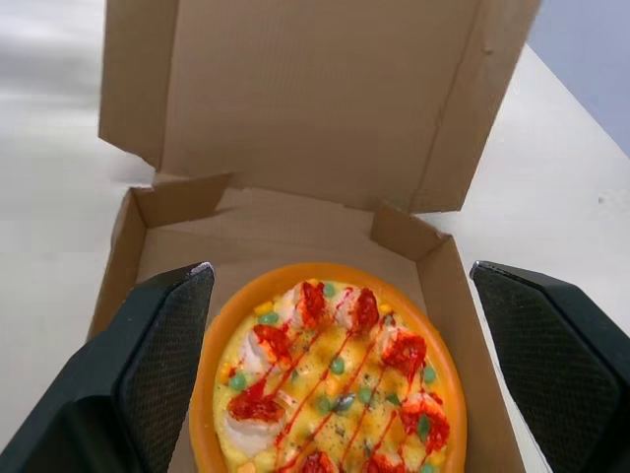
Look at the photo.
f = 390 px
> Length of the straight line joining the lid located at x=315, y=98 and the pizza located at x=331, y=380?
The actual distance between the lid located at x=315, y=98 and the pizza located at x=331, y=380 is close to 7.3 inches.
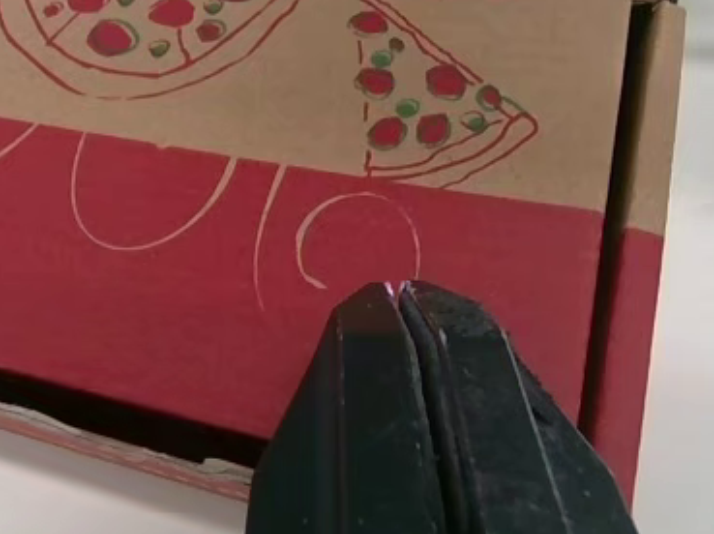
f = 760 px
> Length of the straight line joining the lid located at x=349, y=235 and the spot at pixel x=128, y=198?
The actual distance between the lid located at x=349, y=235 and the spot at pixel x=128, y=198 is close to 1.5 inches.
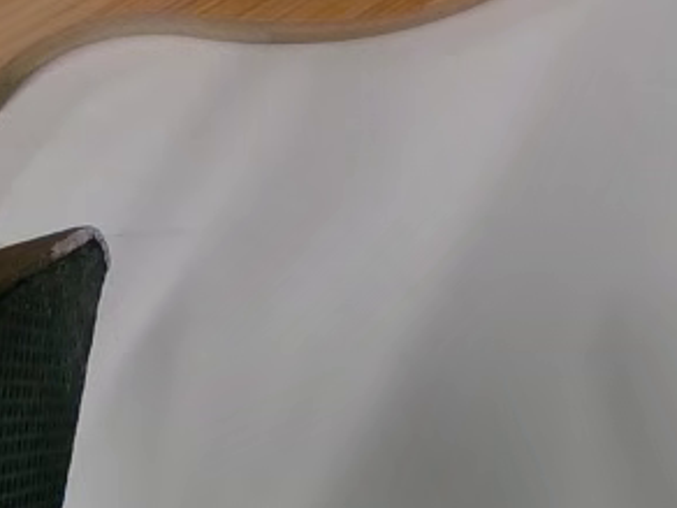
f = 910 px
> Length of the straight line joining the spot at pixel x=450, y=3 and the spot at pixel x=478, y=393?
The actual distance between the spot at pixel x=450, y=3 and the spot at pixel x=478, y=393 is close to 2.7 inches.
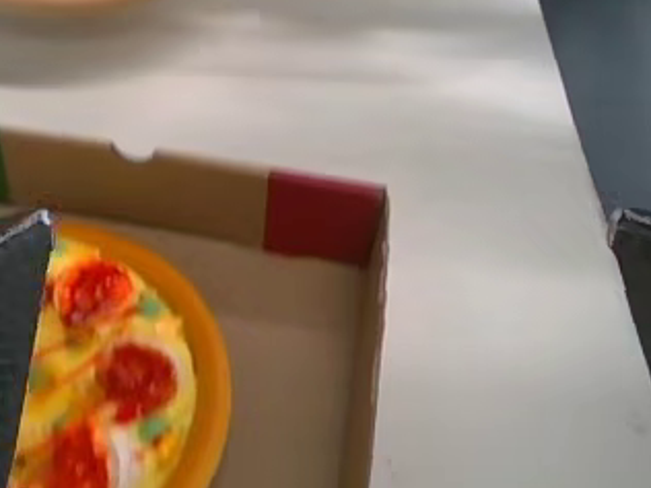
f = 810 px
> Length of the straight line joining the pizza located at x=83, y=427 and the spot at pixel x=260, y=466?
The actual distance between the pizza located at x=83, y=427 and the spot at pixel x=260, y=466 is close to 2.5 inches.
